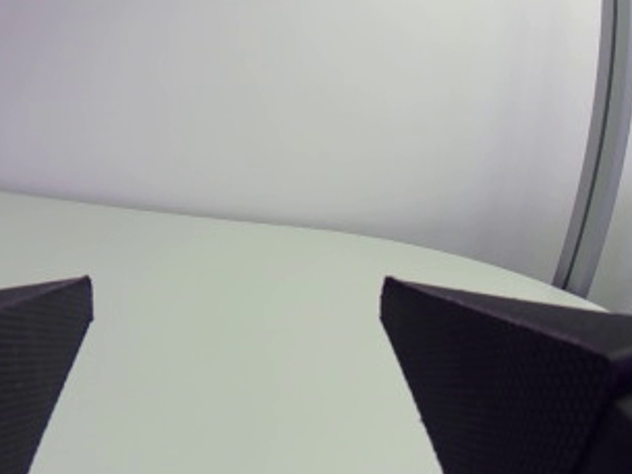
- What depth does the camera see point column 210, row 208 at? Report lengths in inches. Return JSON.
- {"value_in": 31.1}
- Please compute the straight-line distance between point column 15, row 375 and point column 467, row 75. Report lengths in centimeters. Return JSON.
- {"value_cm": 83.4}
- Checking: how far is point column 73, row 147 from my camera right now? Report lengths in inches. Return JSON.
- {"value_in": 28.2}
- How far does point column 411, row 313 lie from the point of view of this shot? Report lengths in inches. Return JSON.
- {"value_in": 4.0}
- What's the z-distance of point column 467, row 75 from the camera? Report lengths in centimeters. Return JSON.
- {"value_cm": 77.4}
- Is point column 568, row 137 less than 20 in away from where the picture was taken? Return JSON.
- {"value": false}
